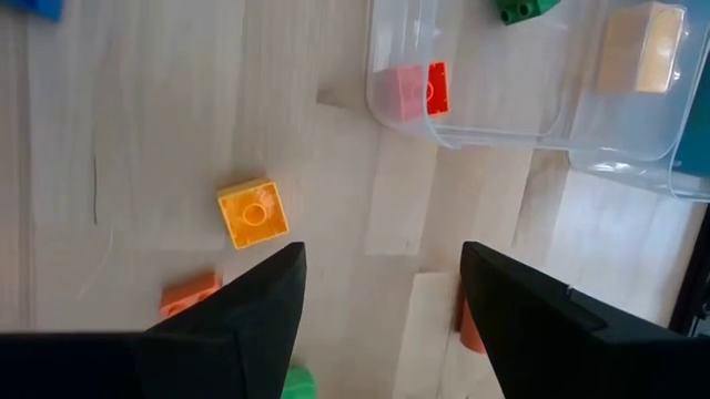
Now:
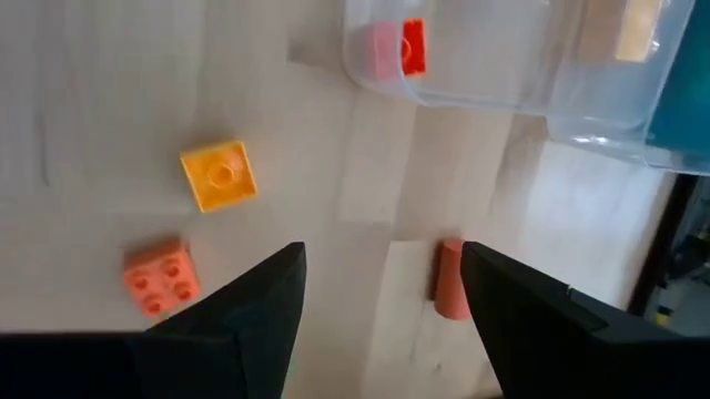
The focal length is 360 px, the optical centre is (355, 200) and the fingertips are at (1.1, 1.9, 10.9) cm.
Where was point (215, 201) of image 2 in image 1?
[249, 238]
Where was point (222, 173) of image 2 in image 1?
[255, 211]
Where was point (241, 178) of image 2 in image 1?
[273, 216]
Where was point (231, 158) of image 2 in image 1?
[264, 196]
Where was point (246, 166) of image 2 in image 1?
[278, 204]
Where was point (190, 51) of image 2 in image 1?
[227, 99]
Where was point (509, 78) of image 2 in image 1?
[529, 113]
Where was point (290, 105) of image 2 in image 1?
[318, 146]
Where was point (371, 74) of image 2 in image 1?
[396, 116]
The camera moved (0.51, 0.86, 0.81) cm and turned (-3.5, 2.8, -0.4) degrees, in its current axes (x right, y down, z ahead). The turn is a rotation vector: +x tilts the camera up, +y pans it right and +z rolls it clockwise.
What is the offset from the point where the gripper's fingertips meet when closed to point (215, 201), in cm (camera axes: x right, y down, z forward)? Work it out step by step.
Match in image 1: (249, 238)
Lens distortion: small
With the camera's turn undone = (249, 238) rotated by (3.5, -2.8, 0.4) degrees = (230, 215)
Shift in x = 230 - 215 = 15 px
Pixels from centre = 230 - 355 = -125 px
Depth = (focal length * move right - pixels from centre * move ahead) / shift = (360 * 0.51 - (-125) * 0.81) / 15 = (183.6 - (-101.25)) / 15 = 284.85 / 15 = 19.0 cm
Right of the camera = (x - centre x) * depth / focal length = (215 - 355) * 19.0 / 360 = -7.4 cm
Down from the camera = (y - centre y) * depth / focal length = (201 - 200) * 19.0 / 360 = 0.1 cm
From the fingertips = (right, down, depth) - fingertips = (-7.4, 0.1, 19.0) - (1.1, 1.9, 10.9) = (-8.5, -1.8, 8.1) cm
Between the fingers? no
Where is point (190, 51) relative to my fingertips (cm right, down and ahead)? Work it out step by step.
Match in image 1: (227, 99)
Lens distortion: small
With the camera's turn undone = (227, 99) rotated by (3.5, -2.8, 0.4) degrees = (205, 72)
Shift in y = 72 - 51 = 21 px
Pixels from centre = 72 - 200 = -128 px
Depth = (focal length * move down - pixels from centre * move ahead) / shift = (360 * 0.86 - (-128) * 0.81) / 21 = (309.6 - (-103.68)) / 21 = 413.28 / 21 = 19.7 cm
Right of the camera = (x - centre x) * depth / focal length = (190 - 355) * 19.7 / 360 = -9.0 cm
Down from the camera = (y - centre y) * depth / focal length = (51 - 200) * 19.7 / 360 = -8.2 cm
From the fingertips = (right, down, depth) - fingertips = (-9.0, -8.2, 19.7) - (1.1, 1.9, 10.9) = (-10.1, -10.1, 8.8) cm
Between the fingers? no
